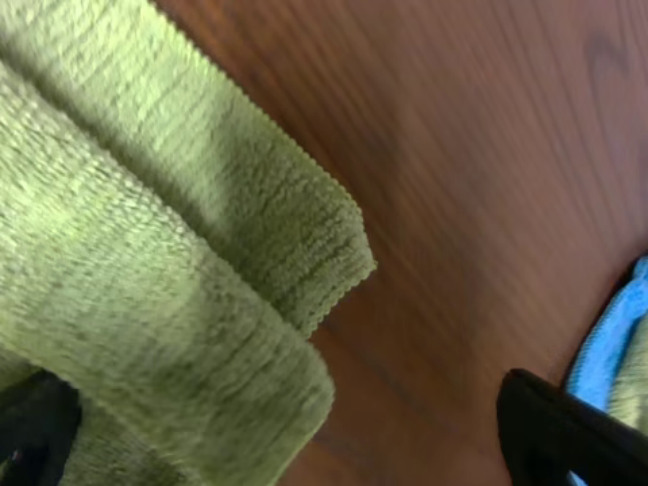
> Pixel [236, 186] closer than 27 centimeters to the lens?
Yes.
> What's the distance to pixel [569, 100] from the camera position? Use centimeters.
Pixel [569, 100] sits about 23 centimeters away.
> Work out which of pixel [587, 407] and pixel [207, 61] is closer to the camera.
The closer one is pixel [587, 407].
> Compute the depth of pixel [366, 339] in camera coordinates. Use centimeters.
It's roughly 16 centimeters from the lens.
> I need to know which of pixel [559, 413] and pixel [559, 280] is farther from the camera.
It would be pixel [559, 280].
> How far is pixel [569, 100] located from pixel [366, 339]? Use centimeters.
~17 centimeters
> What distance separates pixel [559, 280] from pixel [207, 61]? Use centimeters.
Just about 21 centimeters.
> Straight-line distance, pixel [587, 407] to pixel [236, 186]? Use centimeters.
I'd say 9 centimeters.
